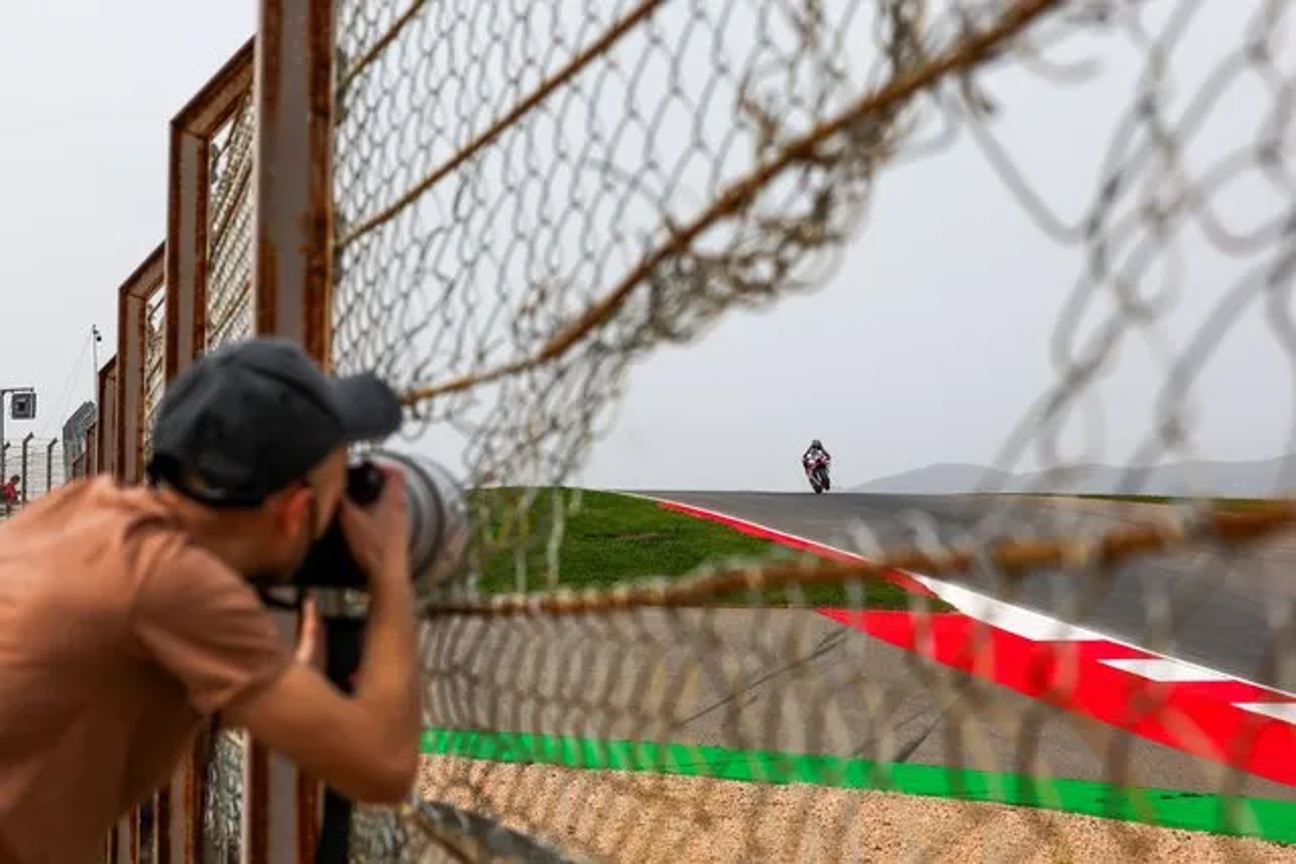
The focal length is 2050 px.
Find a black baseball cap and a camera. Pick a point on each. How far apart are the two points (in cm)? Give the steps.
Black baseball cap: pixel (260, 420), depth: about 199.9 cm
Camera: pixel (424, 526), depth: about 214.6 cm
Difference in the image plane: about 18.1 cm
Depth difference = 214.6 - 199.9 = 14.7 cm
Total distance = sqrt(difference in the image plane^2 + depth difference^2) = sqrt(18.1^2 + 14.7^2) = 23.3 cm
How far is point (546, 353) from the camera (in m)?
2.052
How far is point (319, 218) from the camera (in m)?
2.514
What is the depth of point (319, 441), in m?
2.026
